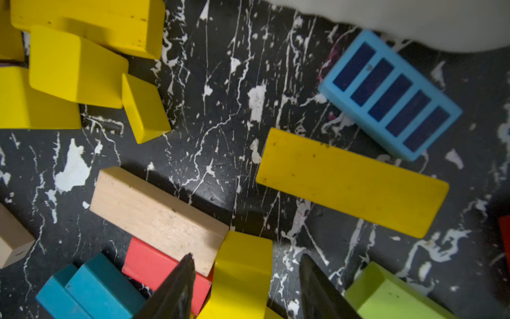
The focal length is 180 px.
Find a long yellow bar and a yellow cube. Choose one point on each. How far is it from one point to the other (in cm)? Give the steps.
Long yellow bar: pixel (378, 192), depth ≈ 9.0 cm
Yellow cube: pixel (77, 71), depth ≈ 8.8 cm
Difference across the image ≈ 16.1 cm
Depth difference = 9.0 - 8.8 = 0.2 cm
Distance = sqrt(difference across the image^2 + depth difference^2) = sqrt(16.1^2 + 0.2^2) = 16.1 cm
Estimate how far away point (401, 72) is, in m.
0.082
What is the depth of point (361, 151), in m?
0.102
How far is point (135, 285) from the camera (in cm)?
14.0
